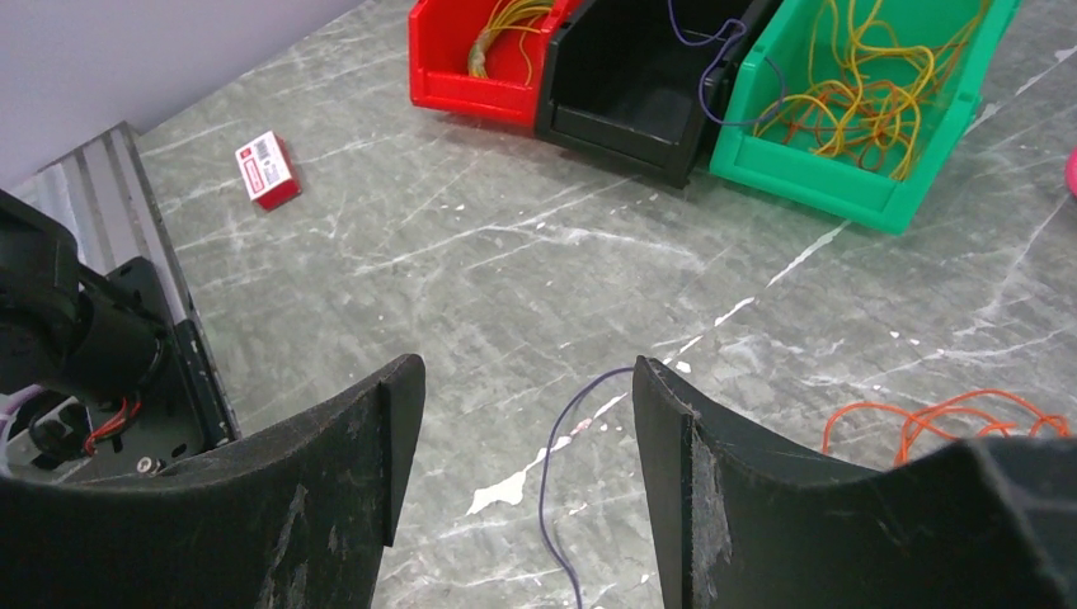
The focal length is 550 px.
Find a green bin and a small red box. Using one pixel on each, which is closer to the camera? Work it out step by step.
Green bin: pixel (813, 184), depth ≈ 33.2 cm
Small red box: pixel (267, 169), depth ≈ 45.8 cm
Depths: 33.2 < 45.8
Answer: green bin
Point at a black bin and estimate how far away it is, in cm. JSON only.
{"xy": [610, 127], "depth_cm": 37.1}
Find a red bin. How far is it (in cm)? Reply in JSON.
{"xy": [470, 89], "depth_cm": 42.1}
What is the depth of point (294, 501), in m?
0.074
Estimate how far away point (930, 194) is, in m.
0.353
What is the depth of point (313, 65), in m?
0.541
